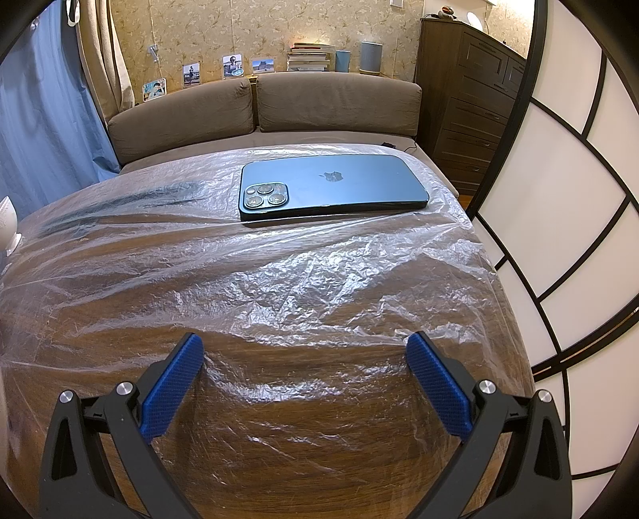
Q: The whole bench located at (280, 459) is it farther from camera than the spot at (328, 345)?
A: no
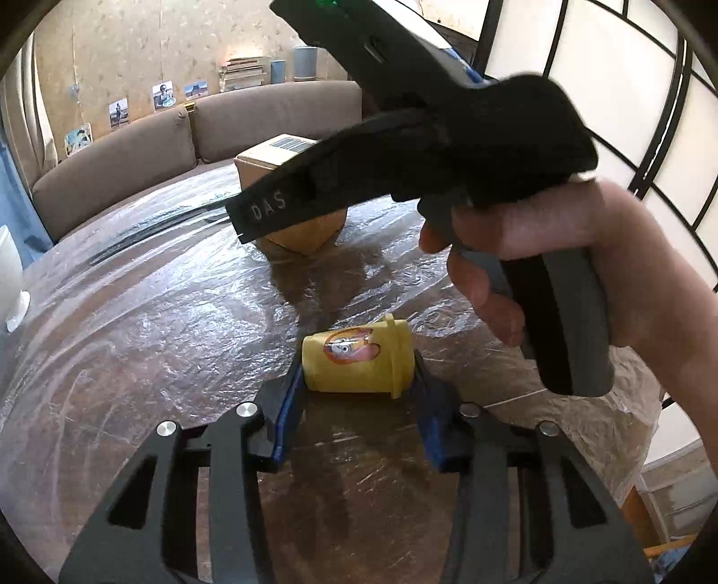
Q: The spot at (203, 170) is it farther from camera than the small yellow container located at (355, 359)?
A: yes
